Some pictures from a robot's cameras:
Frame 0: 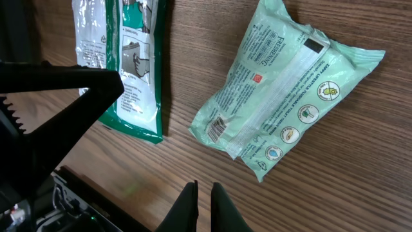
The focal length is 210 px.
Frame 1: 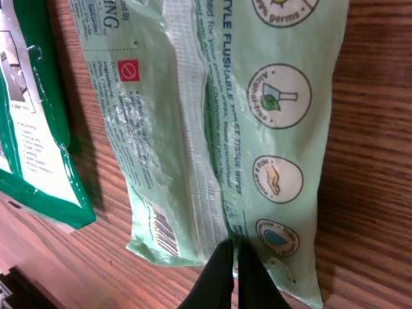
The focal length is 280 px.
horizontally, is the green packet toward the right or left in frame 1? left
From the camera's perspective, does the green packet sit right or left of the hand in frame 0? right
